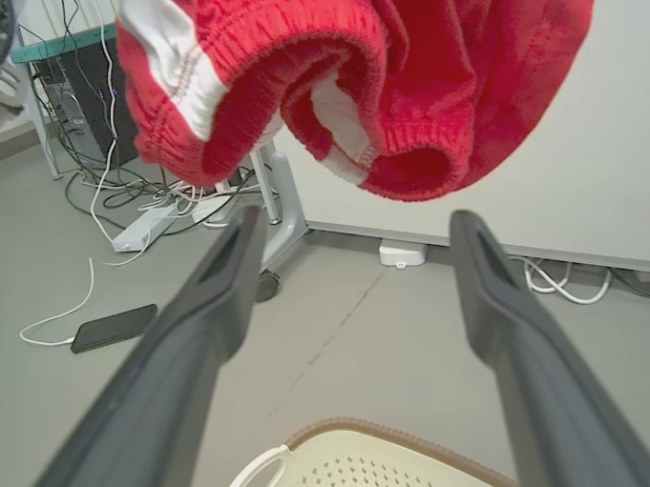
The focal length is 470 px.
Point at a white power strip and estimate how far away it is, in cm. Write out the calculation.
Position in the image: (157, 219)
Opposite edges: (118, 252), (174, 205)
Size in the image = sqrt((174 - 118)^2 + (252 - 205)^2) = 73 px
Actual size ≈ 21.4 cm
Distance from the camera = focal length * actual size / size in the image = 470 * 21.4 / 73 = 137.8 cm
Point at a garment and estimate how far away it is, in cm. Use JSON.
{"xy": [339, 8], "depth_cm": 11.5}
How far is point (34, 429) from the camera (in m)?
0.76
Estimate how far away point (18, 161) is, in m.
2.20
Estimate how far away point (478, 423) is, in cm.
62.2
